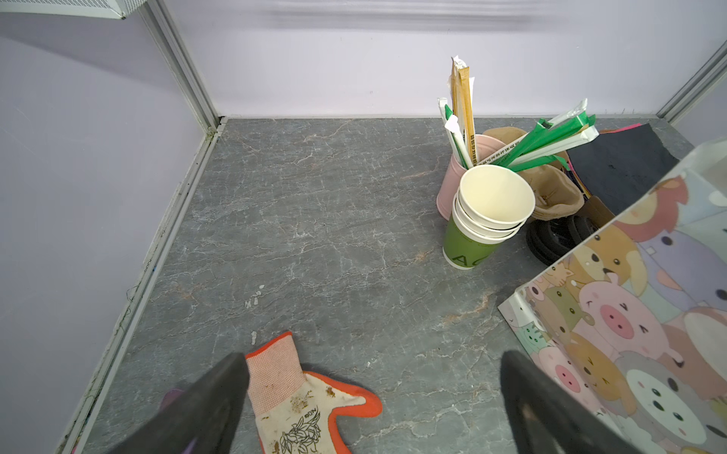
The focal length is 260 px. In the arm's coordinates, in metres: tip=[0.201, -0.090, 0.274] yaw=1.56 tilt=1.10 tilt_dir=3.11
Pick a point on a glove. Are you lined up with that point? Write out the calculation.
Glove: pixel (299, 401)
Spot straight below the gripper: (357, 405)
Error right in the picture ≈ -0.068 m
Error up in the picture ≈ 0.003 m
Picture right, in the arm's axes = (cos(yaw), sin(yaw)) = (cos(1.56), sin(1.56)) = (0.011, 1.000)
Picture up, in the arm's axes = (-sin(yaw), cos(yaw)) = (-1.000, 0.011)
Move = error right × picture right + error up × picture up = -0.068 × (0.011, 1.000) + 0.003 × (-1.000, 0.011) = (-0.004, -0.068) m
Target = tip + move = (0.201, -0.090) + (-0.004, -0.068) = (0.197, -0.158) m
Distance to move = √((-0.004)² + (-0.068)²) = 0.068 m
Lined up (within 0.02 m)? 0.068 ≥ 0.02, so no
